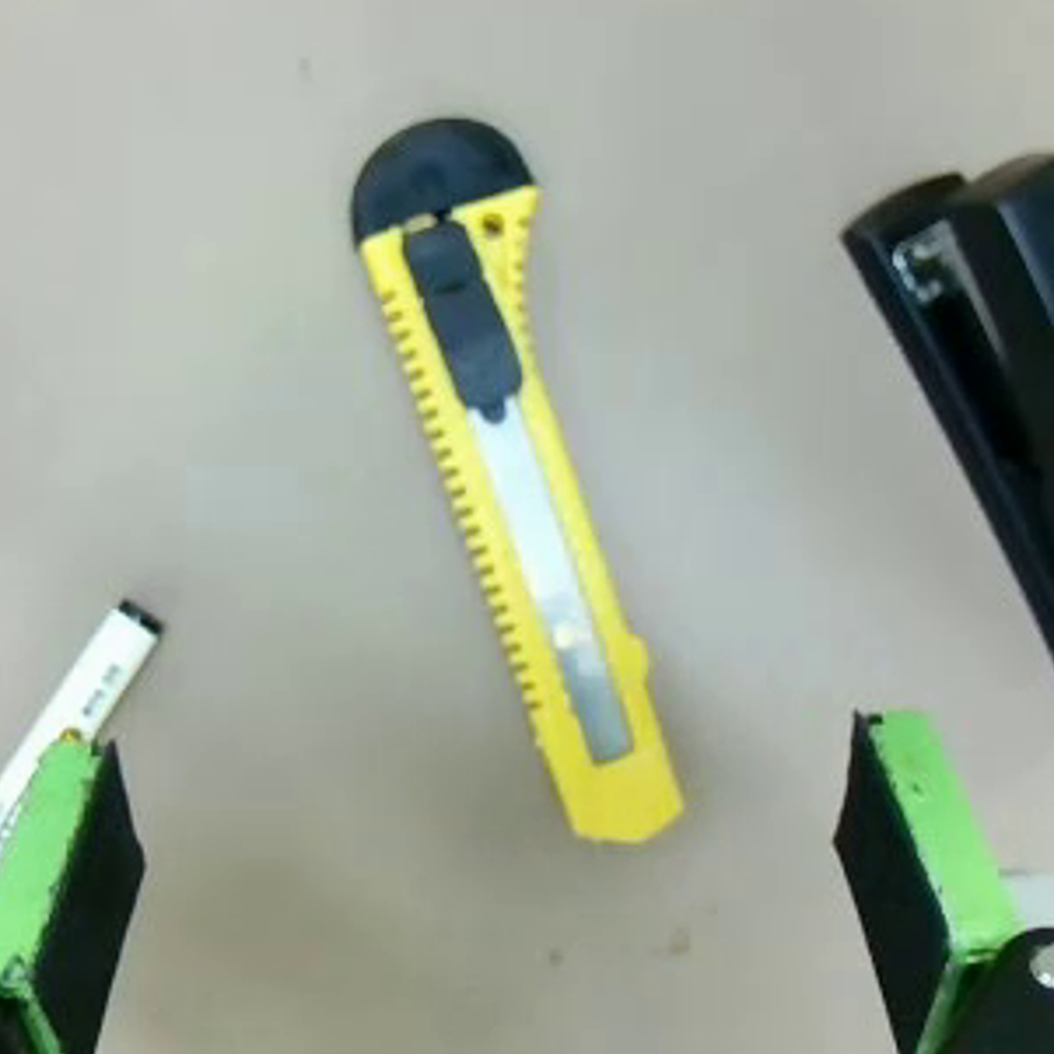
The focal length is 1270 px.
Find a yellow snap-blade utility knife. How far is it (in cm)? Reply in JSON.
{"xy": [516, 495], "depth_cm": 24.2}
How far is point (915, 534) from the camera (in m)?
0.259
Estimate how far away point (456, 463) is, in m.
0.240
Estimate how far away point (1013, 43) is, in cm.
27.4
